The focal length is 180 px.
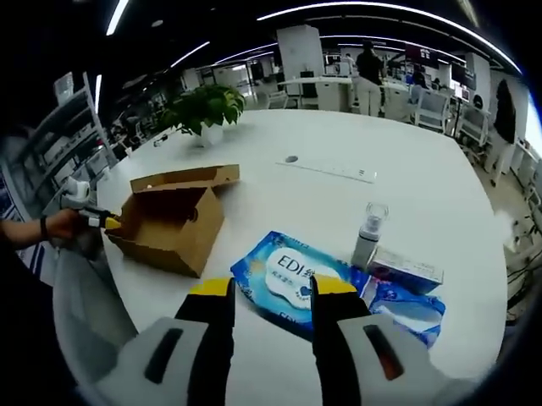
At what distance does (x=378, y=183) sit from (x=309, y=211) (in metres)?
0.195

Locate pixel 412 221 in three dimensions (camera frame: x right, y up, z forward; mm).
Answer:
(290, -43, 284)

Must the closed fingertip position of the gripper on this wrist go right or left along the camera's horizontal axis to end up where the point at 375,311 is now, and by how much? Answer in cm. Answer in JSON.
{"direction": "right", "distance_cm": 10.9}

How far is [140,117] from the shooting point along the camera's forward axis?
13.038 feet

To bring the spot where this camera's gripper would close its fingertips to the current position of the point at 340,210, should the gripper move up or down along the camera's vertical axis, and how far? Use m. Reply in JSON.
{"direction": "up", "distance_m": 0.035}

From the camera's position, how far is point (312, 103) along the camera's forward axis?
3.702 m

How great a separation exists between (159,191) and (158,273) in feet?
0.662

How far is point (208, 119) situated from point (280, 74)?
5.185 meters

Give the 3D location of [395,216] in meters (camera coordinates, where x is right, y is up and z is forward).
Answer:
(0.254, -0.035, 0.304)

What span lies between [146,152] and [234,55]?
17.486 feet

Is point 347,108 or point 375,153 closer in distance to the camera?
point 375,153

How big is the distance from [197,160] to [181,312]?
0.697 metres

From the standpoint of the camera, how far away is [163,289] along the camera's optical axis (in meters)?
0.271

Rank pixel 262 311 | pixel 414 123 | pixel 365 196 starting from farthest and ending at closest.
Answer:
pixel 414 123 > pixel 365 196 > pixel 262 311

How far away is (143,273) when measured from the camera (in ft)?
0.993

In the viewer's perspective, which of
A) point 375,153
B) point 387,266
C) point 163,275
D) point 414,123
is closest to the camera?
point 387,266

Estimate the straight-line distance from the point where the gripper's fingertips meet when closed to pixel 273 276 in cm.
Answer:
11.4

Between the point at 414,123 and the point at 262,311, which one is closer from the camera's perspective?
the point at 262,311

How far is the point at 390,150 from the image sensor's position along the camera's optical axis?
1.611 ft

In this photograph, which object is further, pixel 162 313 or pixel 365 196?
pixel 365 196

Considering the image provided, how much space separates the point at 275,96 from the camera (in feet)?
8.818

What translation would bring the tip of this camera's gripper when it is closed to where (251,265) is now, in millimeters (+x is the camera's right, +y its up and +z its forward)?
(-41, -39, 119)

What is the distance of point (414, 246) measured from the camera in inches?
9.61

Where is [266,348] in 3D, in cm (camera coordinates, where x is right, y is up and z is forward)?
(-0.8, -20.5, 18.4)

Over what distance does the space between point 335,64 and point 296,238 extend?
5.265 meters

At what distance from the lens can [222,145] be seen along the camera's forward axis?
2.444ft

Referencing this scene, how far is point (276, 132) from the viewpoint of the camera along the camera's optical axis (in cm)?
73.5
